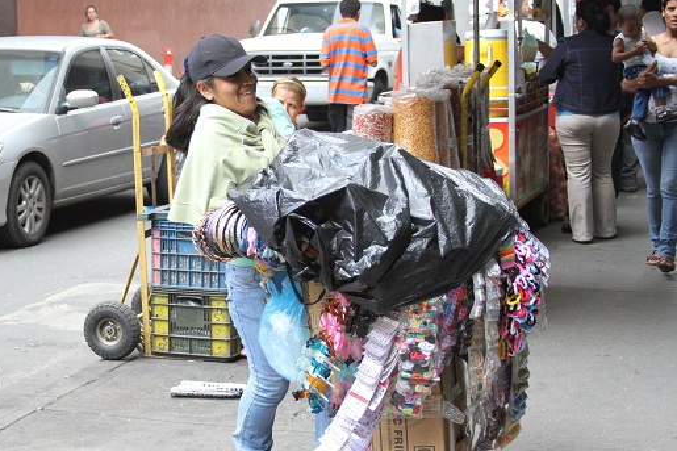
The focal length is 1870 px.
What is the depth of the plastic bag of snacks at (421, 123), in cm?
793.1
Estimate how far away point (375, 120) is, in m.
7.547
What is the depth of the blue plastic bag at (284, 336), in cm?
635.4
